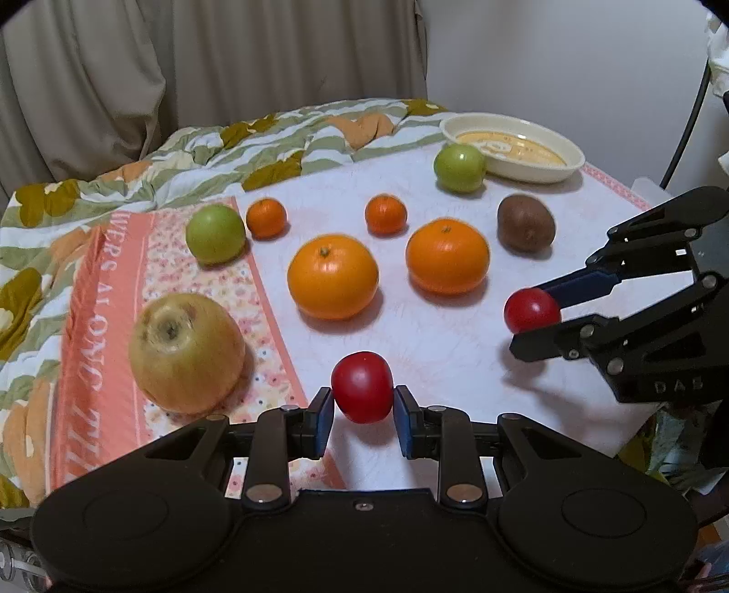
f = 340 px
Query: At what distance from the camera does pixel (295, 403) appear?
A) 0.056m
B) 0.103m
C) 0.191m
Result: C)
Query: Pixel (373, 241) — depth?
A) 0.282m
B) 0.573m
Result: A)
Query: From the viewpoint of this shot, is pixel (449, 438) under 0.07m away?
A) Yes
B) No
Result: B)
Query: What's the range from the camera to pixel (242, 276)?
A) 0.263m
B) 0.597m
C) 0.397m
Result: A)
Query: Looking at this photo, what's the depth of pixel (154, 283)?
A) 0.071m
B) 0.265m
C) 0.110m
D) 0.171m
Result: B)
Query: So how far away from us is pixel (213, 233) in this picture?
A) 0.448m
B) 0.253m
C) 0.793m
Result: B)
